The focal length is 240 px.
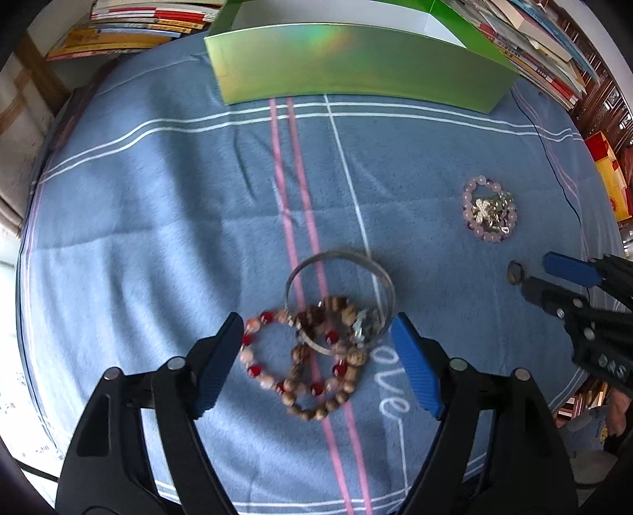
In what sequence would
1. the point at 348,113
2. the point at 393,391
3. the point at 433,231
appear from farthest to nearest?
the point at 348,113 > the point at 433,231 > the point at 393,391

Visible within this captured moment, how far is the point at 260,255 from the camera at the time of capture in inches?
5.71

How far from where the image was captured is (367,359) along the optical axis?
13.2 centimetres

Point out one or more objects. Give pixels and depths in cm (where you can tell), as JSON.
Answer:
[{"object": "silver bangle", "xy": [340, 297]}, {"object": "brown wooden bead bracelet", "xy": [336, 392]}, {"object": "blue striped cloth", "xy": [158, 237], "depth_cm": 14.3}]

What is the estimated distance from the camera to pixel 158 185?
0.494ft

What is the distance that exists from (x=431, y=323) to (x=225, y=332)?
12.1 centimetres

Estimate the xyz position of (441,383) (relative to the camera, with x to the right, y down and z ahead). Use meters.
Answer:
(0.041, 0.043, 0.063)

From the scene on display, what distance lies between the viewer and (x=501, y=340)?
0.449ft

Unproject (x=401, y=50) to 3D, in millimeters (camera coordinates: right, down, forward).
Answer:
(64, -152, 128)

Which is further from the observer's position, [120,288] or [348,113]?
[348,113]

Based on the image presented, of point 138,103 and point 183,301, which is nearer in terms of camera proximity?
point 183,301

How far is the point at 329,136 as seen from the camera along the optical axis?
0.552 ft

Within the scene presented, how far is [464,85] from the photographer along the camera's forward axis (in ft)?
0.511

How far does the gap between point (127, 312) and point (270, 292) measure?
109 mm

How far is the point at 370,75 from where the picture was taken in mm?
157

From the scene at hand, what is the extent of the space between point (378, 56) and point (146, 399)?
0.239 metres

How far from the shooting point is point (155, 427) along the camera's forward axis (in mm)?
110

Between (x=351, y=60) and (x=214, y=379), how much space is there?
0.696ft
